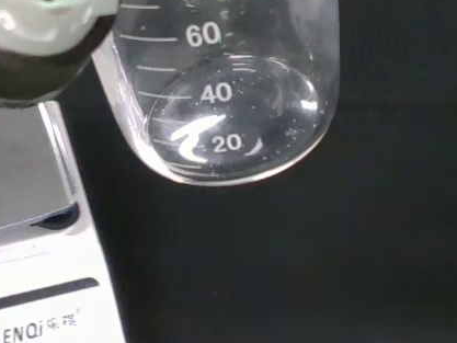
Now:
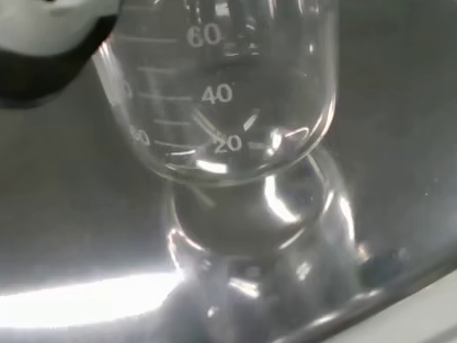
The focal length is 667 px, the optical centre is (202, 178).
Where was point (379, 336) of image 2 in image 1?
out of view
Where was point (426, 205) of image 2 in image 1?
out of view
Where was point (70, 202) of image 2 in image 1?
out of view
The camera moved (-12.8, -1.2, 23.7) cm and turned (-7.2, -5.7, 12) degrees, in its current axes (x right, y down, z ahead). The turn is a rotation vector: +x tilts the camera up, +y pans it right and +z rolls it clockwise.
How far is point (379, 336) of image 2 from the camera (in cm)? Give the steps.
Same point in image 1: out of view, so can't triangulate
Depth by eye: about 13.8 cm
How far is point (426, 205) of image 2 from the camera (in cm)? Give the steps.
Same point in image 1: out of view, so can't triangulate
Depth by eye: about 15.0 cm
